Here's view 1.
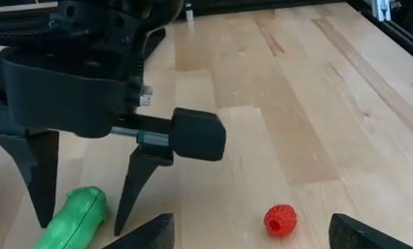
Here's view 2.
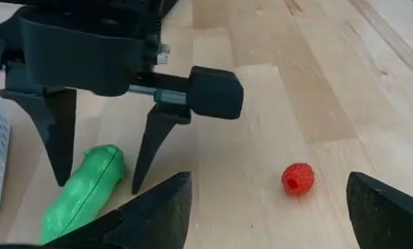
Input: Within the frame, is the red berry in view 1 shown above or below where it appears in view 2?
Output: Below
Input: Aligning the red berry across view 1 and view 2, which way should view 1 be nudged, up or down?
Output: Up
